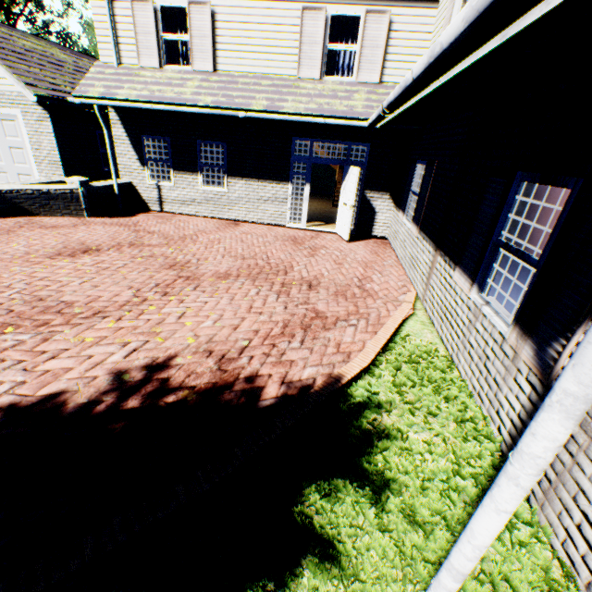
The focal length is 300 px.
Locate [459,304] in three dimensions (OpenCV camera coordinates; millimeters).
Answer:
(2404, 129, 4359)

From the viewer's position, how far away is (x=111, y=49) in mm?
9289

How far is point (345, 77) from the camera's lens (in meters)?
9.05

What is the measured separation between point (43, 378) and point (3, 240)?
5643 mm

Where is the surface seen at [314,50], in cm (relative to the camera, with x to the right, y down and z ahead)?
(52, -706, 851)

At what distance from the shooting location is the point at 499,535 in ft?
7.30

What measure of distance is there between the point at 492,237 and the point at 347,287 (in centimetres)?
312

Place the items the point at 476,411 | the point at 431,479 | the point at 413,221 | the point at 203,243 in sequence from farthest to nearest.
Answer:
the point at 203,243 → the point at 413,221 → the point at 476,411 → the point at 431,479

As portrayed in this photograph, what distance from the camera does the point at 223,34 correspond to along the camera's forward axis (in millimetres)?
8734

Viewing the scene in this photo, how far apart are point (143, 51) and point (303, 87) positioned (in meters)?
5.10

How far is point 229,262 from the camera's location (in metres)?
7.07

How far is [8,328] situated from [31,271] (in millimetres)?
2052

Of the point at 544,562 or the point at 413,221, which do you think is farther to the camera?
the point at 413,221

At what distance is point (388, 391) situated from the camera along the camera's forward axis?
3.65m

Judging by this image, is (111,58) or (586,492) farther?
(111,58)

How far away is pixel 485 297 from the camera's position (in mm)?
3828

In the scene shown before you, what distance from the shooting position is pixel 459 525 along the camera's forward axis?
7.52ft

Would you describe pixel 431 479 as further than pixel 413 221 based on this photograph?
No

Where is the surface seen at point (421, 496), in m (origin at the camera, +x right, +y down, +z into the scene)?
(1.03, 1.65, 2.44)

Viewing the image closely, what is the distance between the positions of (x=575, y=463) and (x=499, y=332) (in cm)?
141

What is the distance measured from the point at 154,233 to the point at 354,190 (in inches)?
241

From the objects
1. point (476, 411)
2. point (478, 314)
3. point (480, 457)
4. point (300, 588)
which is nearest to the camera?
point (300, 588)

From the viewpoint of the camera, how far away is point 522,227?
9.46 meters
